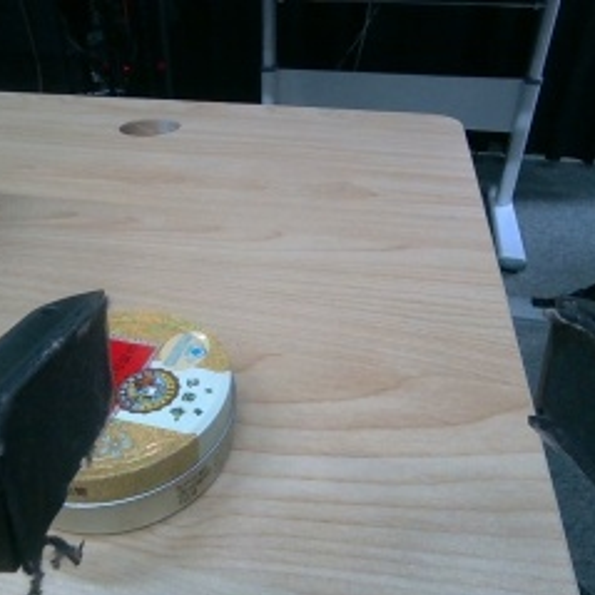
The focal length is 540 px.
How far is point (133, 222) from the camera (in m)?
0.295
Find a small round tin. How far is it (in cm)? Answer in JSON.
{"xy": [153, 466], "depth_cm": 13.5}
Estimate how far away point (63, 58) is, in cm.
154.9
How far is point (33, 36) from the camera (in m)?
1.529
